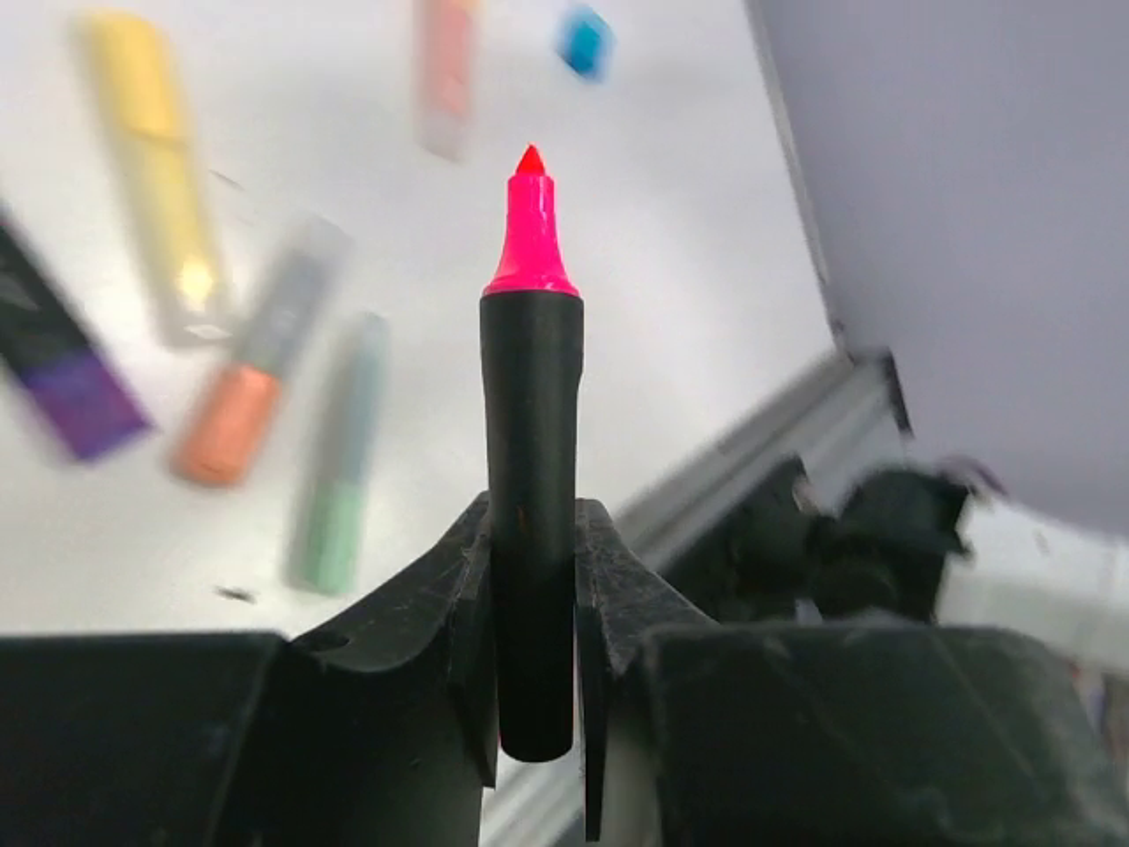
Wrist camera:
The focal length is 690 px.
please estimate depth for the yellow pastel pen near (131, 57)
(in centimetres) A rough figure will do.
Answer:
24
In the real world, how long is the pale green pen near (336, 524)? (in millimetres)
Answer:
122
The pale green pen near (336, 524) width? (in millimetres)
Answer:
19
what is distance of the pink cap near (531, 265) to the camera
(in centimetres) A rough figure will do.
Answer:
11
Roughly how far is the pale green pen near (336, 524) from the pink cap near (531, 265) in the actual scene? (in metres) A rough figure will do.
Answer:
0.20
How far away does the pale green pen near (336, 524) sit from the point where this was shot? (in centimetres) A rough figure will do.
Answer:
28
